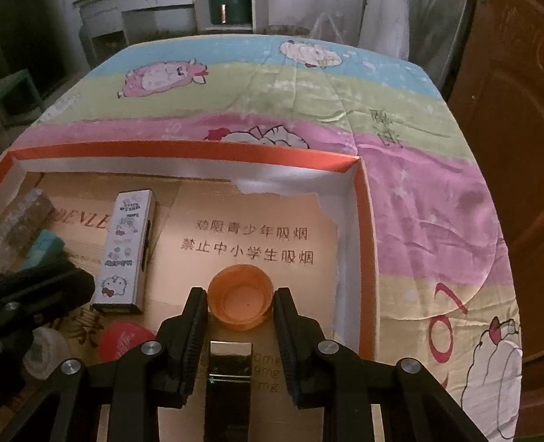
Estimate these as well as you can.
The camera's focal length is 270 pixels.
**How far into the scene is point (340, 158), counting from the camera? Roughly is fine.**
15 cm

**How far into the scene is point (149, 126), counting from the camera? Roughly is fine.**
22 cm

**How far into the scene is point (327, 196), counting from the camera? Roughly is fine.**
16 cm

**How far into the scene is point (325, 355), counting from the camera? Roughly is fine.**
8 cm

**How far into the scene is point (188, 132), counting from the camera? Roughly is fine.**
21 cm

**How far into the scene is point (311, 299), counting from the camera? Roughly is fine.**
13 cm

